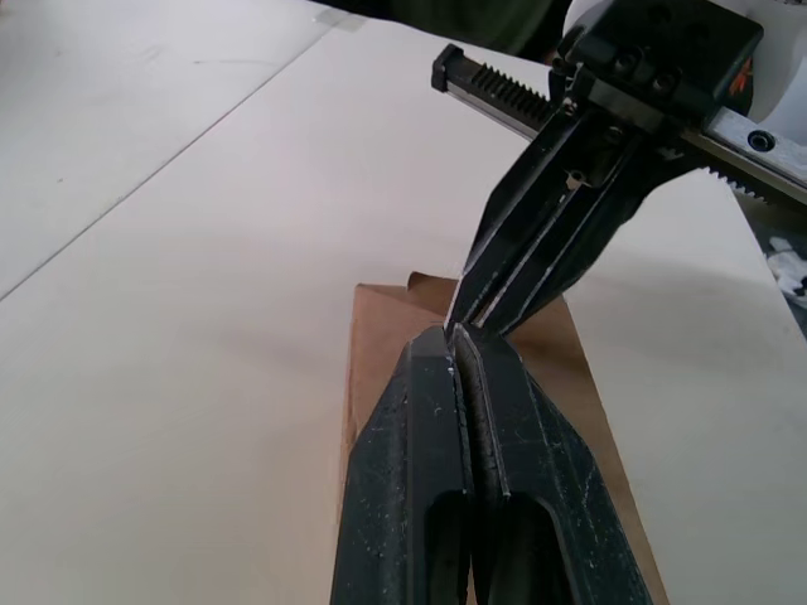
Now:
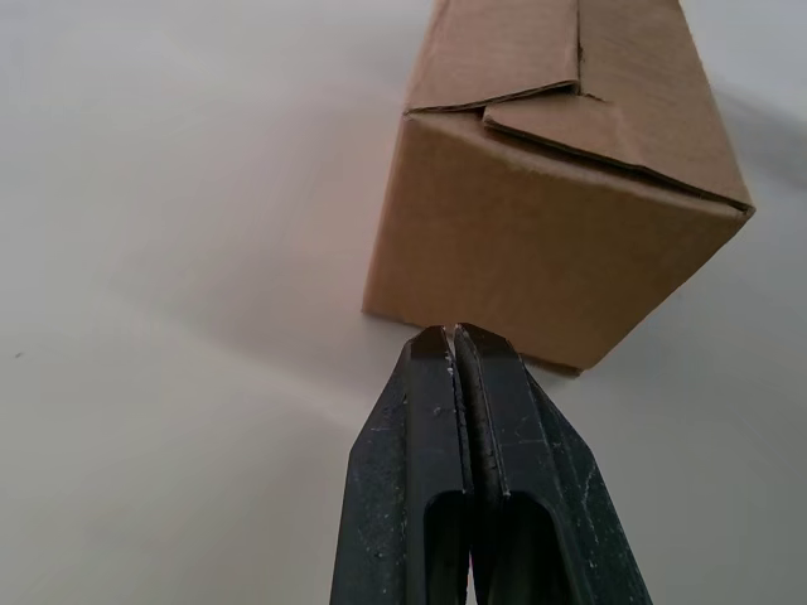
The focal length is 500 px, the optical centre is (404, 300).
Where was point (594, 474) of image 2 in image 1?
on the gripper
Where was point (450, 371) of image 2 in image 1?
on the gripper
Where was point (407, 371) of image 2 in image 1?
on the gripper
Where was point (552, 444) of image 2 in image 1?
on the gripper
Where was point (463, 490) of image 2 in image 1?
on the gripper
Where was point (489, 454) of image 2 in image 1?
on the gripper
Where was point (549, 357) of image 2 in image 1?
out of view
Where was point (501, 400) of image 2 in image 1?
on the gripper
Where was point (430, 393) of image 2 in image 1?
on the gripper
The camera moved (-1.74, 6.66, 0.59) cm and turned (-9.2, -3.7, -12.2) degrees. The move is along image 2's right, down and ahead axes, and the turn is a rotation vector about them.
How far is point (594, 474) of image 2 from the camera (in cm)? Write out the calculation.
Match in image 1: it moves with the camera, so can't triangulate
Depth by eye ≈ 6.2 cm
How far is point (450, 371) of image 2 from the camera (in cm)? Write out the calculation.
Match in image 1: it moves with the camera, so can't triangulate
Depth by eye ≈ 7.4 cm
